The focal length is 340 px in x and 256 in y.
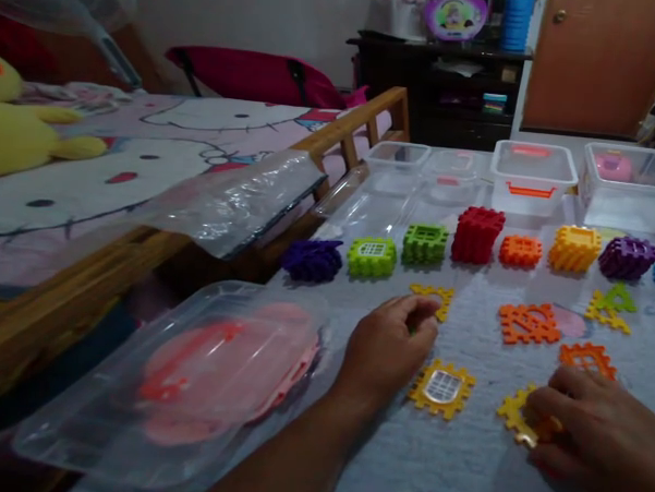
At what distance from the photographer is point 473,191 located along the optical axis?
58.6 cm

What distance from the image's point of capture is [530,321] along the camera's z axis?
35.6 cm

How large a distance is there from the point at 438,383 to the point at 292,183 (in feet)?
1.453

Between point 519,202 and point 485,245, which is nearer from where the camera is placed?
point 485,245

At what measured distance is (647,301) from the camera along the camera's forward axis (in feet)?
1.086

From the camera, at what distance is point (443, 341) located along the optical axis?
1.220ft

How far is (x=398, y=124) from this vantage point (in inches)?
43.67

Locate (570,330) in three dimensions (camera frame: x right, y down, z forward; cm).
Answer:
(26.2, 13.7, 33.5)

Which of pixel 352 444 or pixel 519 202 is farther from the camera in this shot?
pixel 519 202

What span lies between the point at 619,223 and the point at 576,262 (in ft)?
0.621

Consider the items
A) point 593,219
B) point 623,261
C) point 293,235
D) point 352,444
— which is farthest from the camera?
point 293,235

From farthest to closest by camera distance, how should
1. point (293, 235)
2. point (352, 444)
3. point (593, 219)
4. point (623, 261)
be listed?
1. point (293, 235)
2. point (593, 219)
3. point (623, 261)
4. point (352, 444)

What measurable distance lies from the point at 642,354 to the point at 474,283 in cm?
21.8

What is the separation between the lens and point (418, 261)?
466 mm

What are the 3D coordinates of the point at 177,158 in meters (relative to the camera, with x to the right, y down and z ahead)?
(-0.342, -0.294, 1.038)

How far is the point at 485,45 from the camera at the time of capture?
1589mm

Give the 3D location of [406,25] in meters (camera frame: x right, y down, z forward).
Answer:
(0.345, -1.540, 1.633)

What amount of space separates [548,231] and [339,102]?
1155 mm

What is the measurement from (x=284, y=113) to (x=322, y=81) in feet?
0.717

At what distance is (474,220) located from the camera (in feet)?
1.270

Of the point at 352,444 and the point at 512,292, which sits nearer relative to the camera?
the point at 352,444

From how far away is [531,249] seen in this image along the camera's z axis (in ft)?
1.323

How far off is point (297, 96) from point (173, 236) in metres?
1.029
